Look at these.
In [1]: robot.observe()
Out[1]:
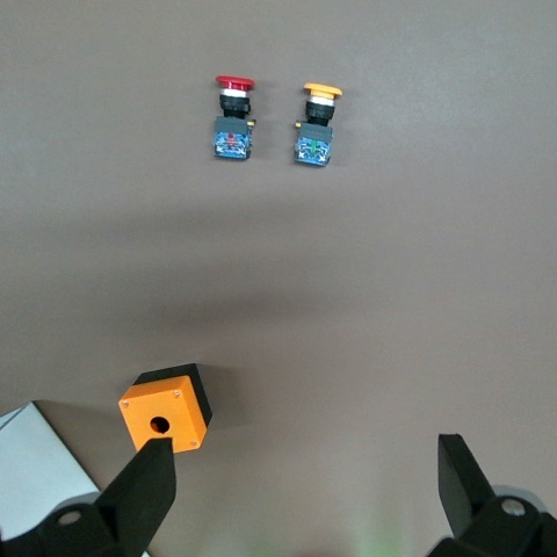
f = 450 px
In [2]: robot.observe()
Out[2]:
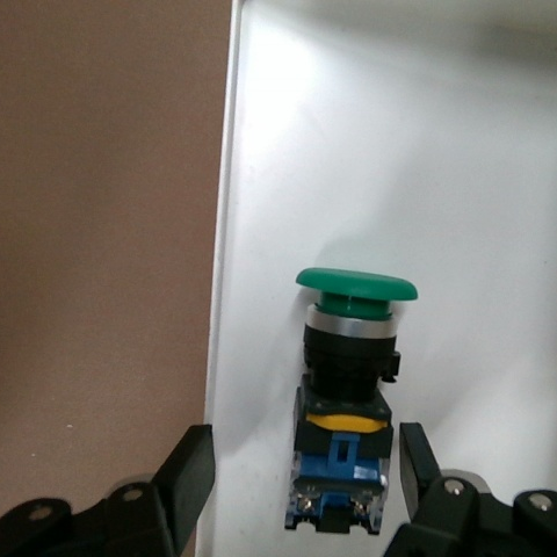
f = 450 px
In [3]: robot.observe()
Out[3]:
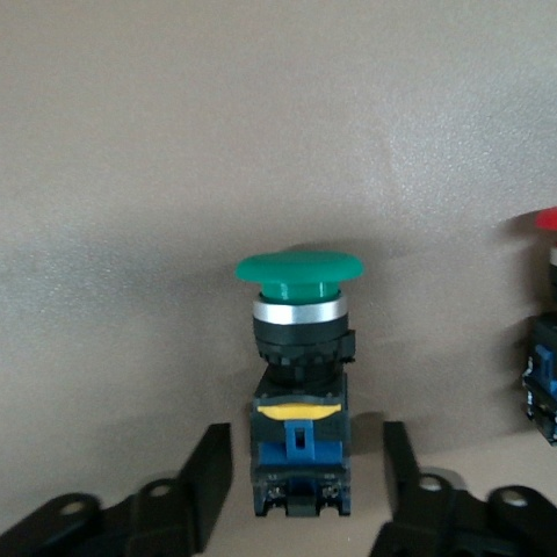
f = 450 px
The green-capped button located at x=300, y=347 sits 0.052 m from the gripper's fingertips.
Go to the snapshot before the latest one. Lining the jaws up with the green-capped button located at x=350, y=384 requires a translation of 0.015 m right and 0.031 m up.
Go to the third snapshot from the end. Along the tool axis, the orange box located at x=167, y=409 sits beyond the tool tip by 0.317 m.
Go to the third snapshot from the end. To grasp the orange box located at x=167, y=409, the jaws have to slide left.
